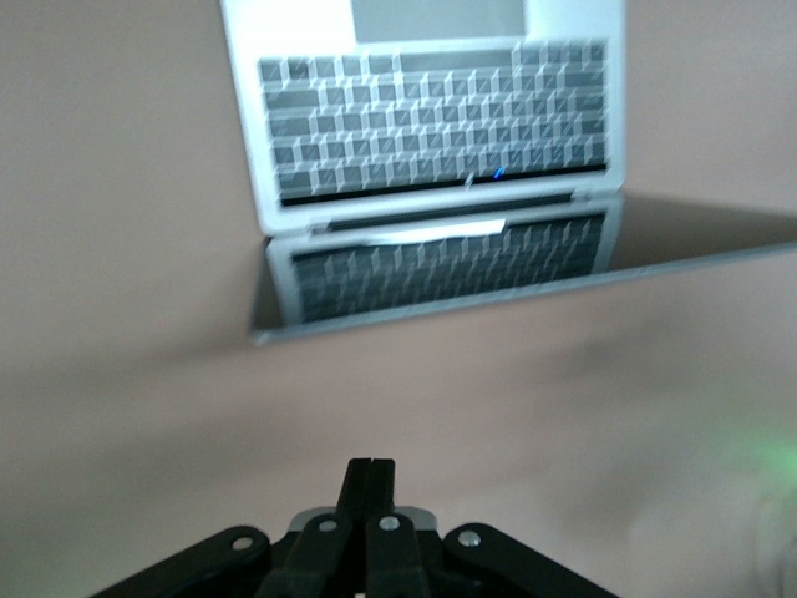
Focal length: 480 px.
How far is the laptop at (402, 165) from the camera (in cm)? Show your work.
Real size ~ 30.5 cm
Opposite edges: (249, 165), (624, 165)
Size in the image = 624 - 249 = 375 px
Depth = focal length * real size / size in the image = 480 * 30.5 / 375 = 39.0 cm
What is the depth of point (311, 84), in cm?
33.8
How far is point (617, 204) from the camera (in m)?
0.393
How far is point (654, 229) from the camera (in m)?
0.277
